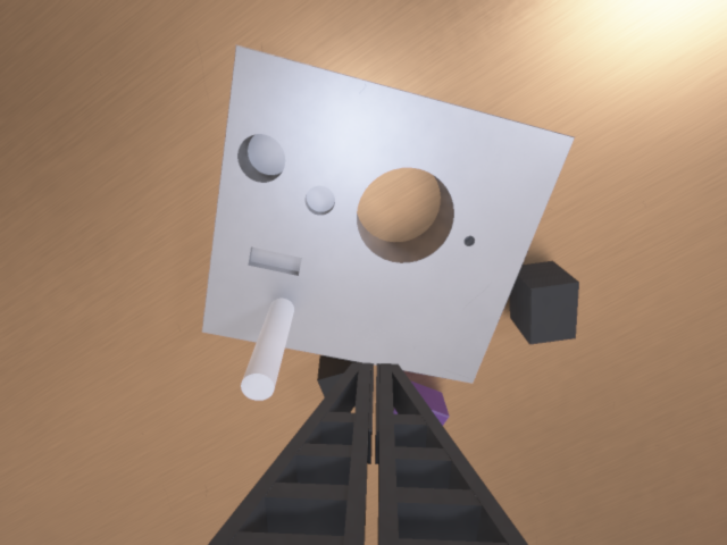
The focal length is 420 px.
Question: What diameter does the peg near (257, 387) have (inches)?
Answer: approx. 0.5 inches

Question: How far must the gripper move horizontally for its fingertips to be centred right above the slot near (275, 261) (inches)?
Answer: approx. 1.8 inches

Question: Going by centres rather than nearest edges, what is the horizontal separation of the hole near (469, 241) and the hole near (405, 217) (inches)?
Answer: approx. 1.4 inches

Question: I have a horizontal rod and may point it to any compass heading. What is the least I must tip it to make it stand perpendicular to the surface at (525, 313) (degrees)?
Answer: approx. 1 deg

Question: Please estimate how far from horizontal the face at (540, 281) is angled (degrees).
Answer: approx. 90 deg

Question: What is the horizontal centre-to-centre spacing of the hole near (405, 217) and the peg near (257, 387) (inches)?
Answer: approx. 3.2 inches

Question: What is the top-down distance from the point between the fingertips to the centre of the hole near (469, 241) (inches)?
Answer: approx. 2.2 inches

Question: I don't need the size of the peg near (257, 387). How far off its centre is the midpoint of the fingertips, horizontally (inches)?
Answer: approx. 2.3 inches

